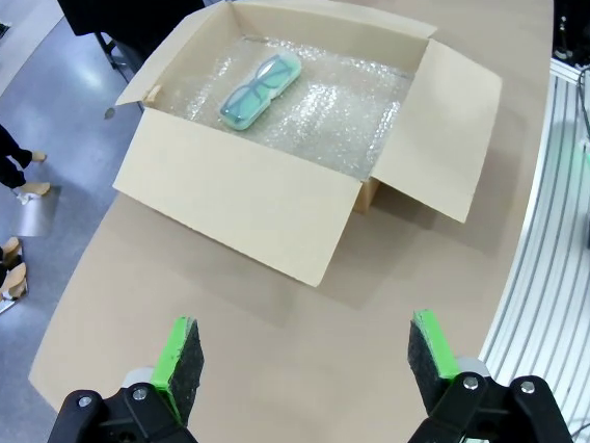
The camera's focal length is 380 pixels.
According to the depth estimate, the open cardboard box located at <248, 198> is 44.7 cm from the camera.
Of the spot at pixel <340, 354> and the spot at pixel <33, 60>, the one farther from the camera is the spot at pixel <33, 60>.
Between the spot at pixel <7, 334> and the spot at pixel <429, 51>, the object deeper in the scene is the spot at pixel <7, 334>.
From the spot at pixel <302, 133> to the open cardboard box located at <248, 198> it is 16.9 cm.
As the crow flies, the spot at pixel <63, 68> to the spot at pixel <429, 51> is 256.7 cm.
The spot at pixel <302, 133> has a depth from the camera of 56.0 cm.
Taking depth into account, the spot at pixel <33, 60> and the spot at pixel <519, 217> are 321.0 cm apart.
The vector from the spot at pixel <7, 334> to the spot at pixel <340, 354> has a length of 183.7 cm.
